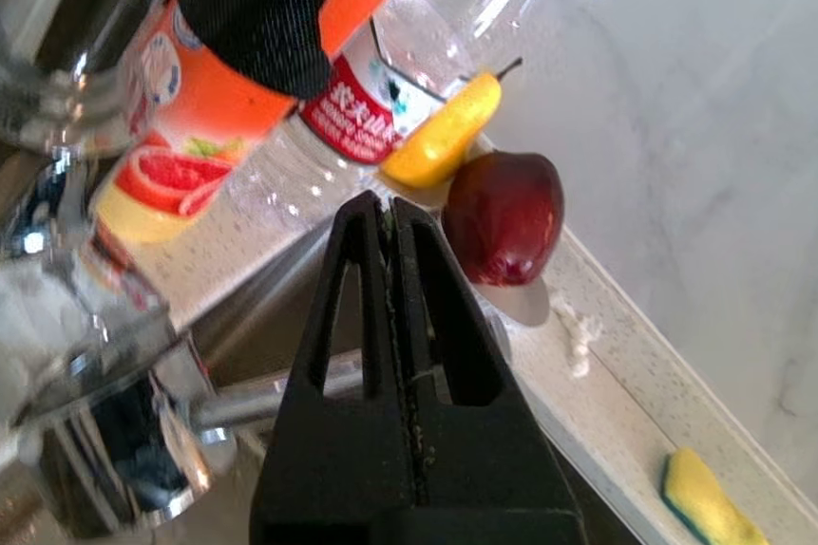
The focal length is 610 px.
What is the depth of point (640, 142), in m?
0.403
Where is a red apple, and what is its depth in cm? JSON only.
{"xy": [504, 217], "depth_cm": 36.5}
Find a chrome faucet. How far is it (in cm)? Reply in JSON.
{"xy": [29, 185], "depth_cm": 11.5}
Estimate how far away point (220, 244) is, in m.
0.269
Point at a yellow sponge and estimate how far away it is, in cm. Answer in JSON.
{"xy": [713, 511], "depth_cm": 38.9}
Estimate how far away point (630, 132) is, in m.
0.404
